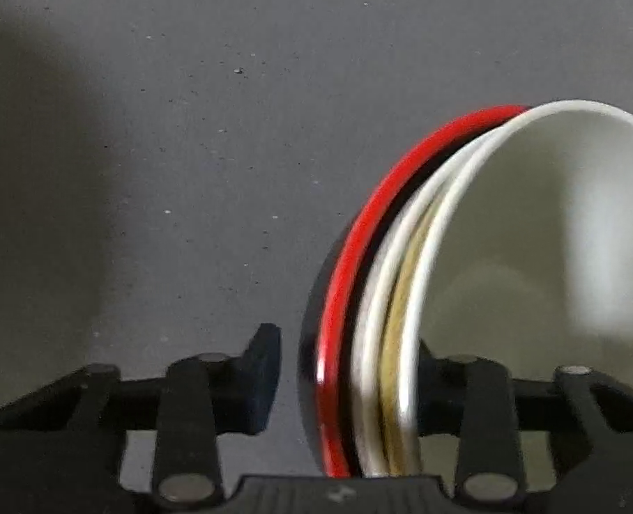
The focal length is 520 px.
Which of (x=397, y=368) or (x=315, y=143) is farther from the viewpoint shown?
(x=315, y=143)

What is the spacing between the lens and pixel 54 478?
0.196ft

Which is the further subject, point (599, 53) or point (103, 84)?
point (599, 53)

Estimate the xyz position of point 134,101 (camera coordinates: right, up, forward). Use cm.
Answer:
(-7.3, 6.0, 19.0)

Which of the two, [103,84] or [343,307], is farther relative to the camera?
[103,84]

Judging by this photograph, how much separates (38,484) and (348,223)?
0.562 ft

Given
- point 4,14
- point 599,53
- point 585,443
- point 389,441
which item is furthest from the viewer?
point 599,53

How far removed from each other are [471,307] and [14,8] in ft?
0.729

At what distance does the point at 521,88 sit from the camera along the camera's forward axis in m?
0.262

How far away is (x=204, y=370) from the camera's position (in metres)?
0.099

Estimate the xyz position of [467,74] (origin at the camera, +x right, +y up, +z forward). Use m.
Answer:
(0.078, 0.094, 0.249)

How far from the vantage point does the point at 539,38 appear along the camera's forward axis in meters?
0.274

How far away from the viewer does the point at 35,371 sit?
0.167 metres

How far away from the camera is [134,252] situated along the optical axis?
0.185m

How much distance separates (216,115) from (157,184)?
0.123 feet

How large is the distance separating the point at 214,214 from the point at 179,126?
1.49 inches

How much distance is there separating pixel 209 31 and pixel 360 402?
16.9 centimetres

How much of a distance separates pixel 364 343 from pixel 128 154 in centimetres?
12.6

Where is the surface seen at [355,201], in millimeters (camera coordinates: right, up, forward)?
(17, 23, 218)

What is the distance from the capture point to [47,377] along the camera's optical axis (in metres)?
0.168

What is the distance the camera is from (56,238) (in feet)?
0.574

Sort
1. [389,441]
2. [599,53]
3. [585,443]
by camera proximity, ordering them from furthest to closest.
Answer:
[599,53] → [389,441] → [585,443]

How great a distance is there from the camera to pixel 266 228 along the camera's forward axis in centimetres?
20.3
